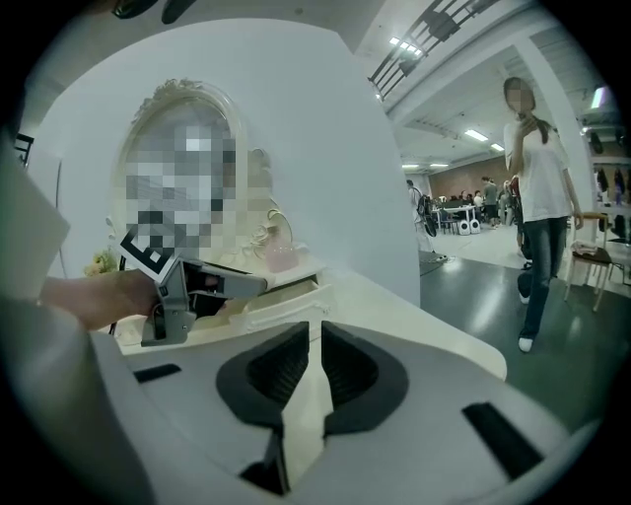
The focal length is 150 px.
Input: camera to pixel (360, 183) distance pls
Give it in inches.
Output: I'd say 18.6 in.
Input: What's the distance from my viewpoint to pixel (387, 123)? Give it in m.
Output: Pixel (387, 123) sits about 0.479 m away.
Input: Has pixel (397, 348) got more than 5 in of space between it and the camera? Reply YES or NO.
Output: NO.
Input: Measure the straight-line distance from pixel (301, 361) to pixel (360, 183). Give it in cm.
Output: Approximately 51.4 cm.
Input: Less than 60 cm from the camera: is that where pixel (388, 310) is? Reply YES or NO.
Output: YES.
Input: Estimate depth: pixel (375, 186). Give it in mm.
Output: Roughly 487 mm.
